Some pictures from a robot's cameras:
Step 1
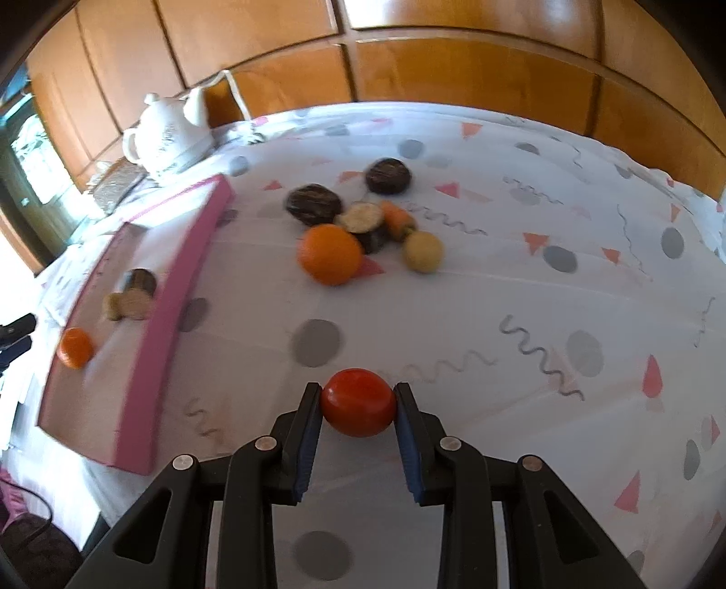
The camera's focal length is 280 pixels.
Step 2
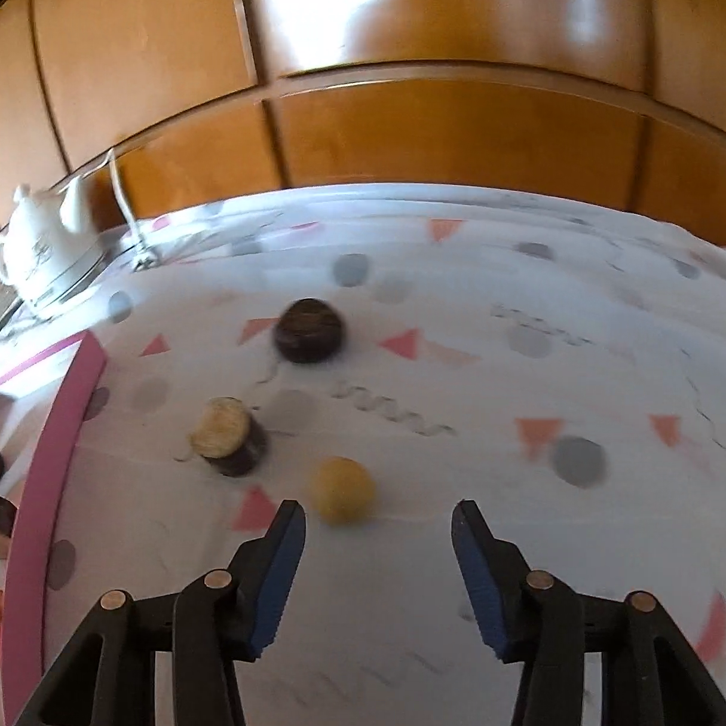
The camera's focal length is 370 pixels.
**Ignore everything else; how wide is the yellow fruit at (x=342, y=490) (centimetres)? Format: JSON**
{"estimate_cm": 2.7}

